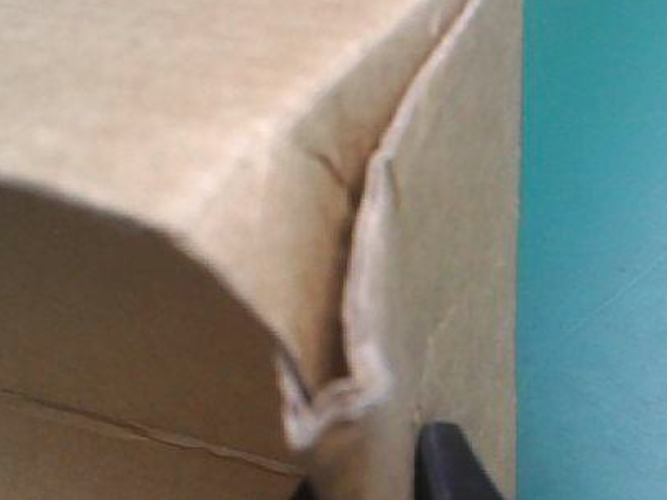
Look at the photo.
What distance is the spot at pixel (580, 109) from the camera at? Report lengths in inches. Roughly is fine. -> 13
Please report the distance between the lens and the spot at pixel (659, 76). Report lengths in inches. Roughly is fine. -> 12
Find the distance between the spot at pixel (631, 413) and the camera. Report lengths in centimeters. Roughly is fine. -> 25
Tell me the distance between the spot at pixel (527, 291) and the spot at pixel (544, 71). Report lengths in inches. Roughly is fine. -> 4
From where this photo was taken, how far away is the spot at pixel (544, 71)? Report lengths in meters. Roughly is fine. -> 0.34
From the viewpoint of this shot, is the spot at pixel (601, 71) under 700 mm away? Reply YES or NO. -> YES.
